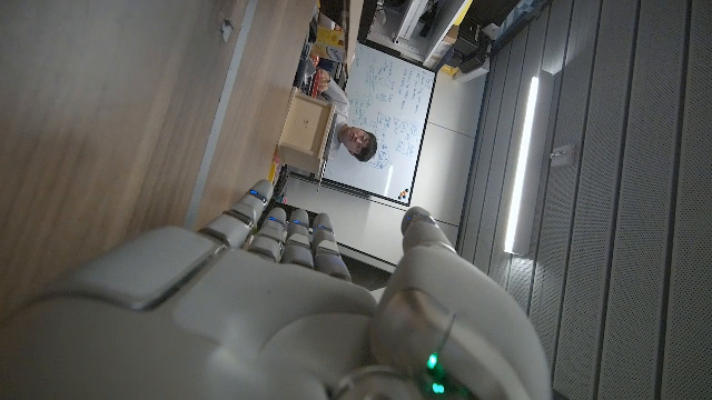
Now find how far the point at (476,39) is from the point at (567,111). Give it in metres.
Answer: Just about 0.904 metres.
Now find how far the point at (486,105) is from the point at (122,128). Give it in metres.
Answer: Just about 2.904 metres.
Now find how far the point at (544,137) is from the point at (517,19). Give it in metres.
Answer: Just about 1.180 metres.
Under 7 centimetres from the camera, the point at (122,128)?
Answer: No
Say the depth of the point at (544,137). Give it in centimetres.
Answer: Somewhere near 170.8 centimetres.
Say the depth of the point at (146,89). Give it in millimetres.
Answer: Roughly 141 millimetres from the viewpoint.
